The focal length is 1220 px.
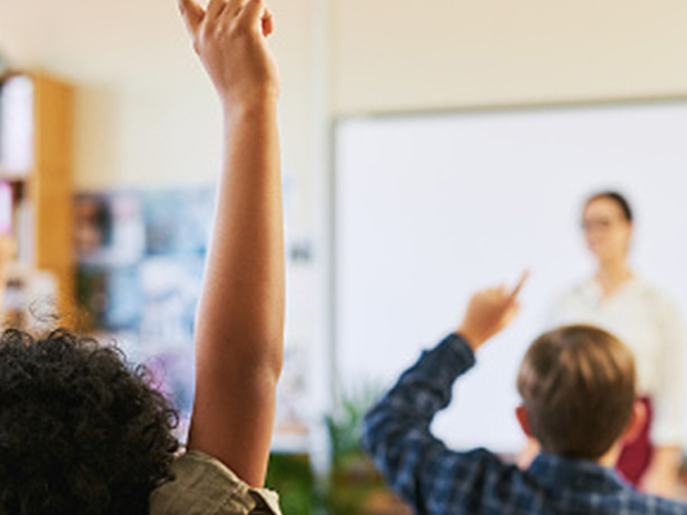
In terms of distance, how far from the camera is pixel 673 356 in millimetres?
3333

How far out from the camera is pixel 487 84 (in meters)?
3.99

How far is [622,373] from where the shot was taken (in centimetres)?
146

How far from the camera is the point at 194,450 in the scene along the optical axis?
29.3 inches

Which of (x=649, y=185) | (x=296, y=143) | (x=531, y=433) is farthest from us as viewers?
(x=296, y=143)

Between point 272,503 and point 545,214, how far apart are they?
325 cm

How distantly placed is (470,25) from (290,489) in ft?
5.36

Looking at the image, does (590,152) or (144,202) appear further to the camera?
(144,202)

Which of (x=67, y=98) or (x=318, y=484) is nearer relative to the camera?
(x=318, y=484)

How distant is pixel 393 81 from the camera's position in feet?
13.4

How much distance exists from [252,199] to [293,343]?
3.75 m

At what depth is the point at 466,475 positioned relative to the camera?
4.47ft

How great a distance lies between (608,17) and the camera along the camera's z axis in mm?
3904

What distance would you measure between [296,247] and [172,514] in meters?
3.83

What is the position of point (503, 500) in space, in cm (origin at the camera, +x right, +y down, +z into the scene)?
(17, 27, 135)

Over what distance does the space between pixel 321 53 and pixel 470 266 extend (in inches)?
34.7

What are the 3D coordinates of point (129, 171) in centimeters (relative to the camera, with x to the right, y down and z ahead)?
(-85, -34, 482)

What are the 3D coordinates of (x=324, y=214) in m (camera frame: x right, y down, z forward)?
(-0.06, -0.14, 4.13)

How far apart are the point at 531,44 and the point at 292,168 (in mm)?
1065

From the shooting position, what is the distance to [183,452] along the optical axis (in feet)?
2.46

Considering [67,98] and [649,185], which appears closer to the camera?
[649,185]

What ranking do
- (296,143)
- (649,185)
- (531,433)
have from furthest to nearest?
(296,143) → (649,185) → (531,433)

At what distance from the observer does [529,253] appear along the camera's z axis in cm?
393
